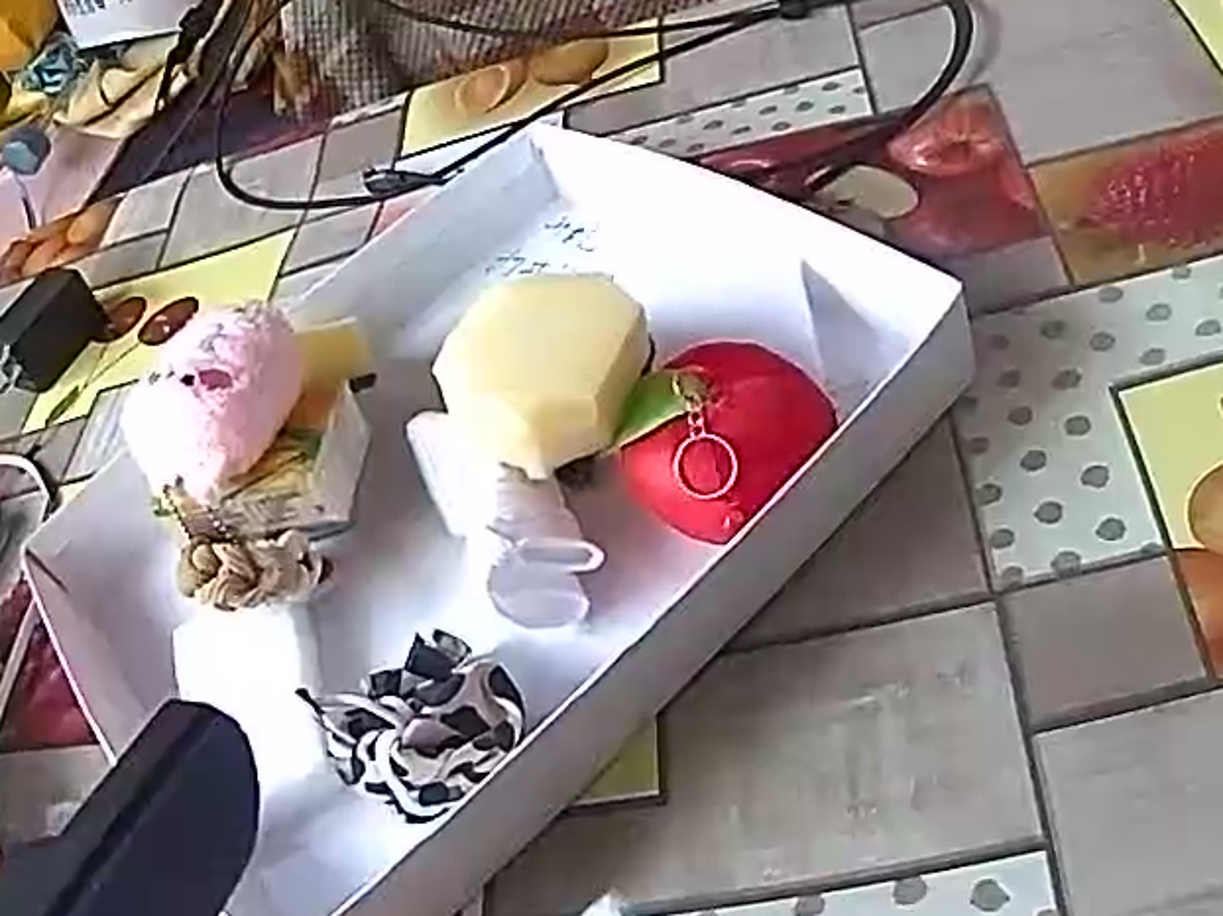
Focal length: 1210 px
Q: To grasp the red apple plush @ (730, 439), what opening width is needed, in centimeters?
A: It's about 6 cm across.
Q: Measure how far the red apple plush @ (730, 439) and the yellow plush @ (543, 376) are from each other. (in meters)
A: Around 0.06 m.
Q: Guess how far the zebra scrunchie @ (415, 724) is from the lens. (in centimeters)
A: Approximately 32 cm.
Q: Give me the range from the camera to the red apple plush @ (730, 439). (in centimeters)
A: Around 36 cm.
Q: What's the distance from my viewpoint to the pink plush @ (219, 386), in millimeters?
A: About 371 mm from the camera.
